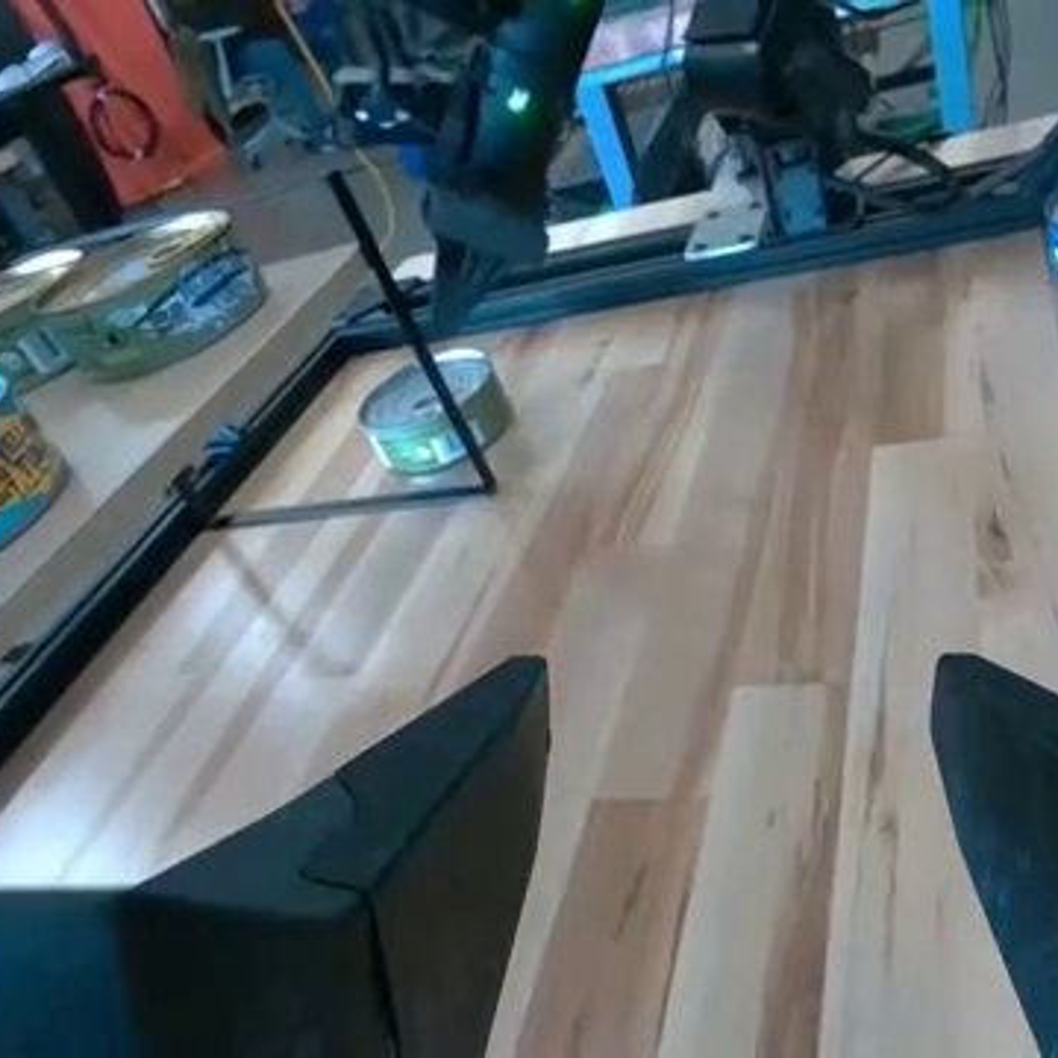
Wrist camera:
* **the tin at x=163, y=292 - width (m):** 0.081
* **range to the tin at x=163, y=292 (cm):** 36.3
